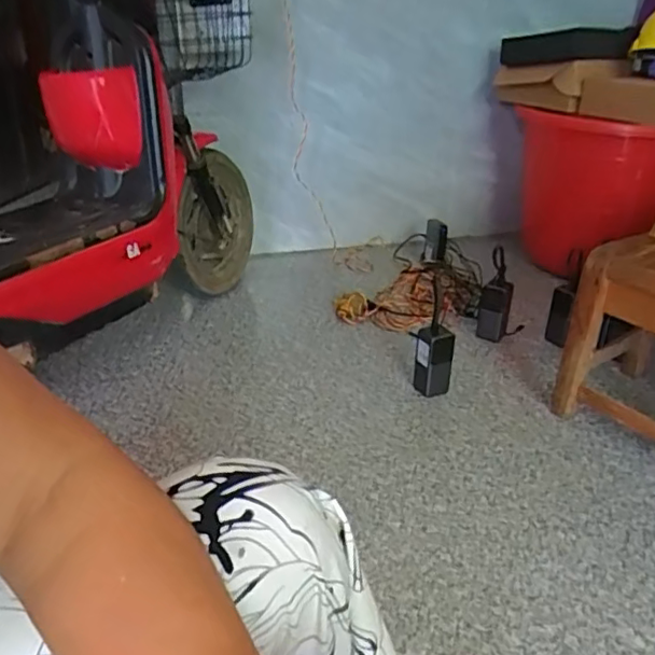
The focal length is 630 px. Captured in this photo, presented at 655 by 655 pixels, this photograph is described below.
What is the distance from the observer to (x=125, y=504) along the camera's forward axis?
0.28 metres

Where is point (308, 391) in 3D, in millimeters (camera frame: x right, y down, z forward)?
(-36, 123, 1206)

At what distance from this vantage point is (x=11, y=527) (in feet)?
0.91

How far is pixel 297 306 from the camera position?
154.2cm

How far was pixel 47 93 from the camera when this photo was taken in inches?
44.16

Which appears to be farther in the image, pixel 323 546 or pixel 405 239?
pixel 405 239

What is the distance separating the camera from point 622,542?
0.88 meters

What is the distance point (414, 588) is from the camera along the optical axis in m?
0.80

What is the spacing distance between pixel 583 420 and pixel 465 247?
890 mm

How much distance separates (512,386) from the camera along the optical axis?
4.073 feet

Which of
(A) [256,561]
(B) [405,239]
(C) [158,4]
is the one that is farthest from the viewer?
(B) [405,239]

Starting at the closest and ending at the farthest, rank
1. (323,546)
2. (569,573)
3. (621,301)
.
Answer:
(323,546), (569,573), (621,301)

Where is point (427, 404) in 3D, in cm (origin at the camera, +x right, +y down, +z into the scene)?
(18.6, 14.4, 117.1)

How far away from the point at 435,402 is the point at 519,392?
0.18m

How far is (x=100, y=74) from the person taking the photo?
1.08 m

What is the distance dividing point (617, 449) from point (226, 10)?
1.15 m

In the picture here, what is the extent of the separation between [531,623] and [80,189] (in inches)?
42.38

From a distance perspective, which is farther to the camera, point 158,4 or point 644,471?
point 158,4

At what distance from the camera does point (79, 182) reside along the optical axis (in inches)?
48.19

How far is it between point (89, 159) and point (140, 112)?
0.14 m

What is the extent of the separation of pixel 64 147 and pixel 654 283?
41.56 inches

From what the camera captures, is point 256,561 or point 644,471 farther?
point 644,471

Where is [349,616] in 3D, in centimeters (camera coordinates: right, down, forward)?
(1.3, 17.7, 38.3)
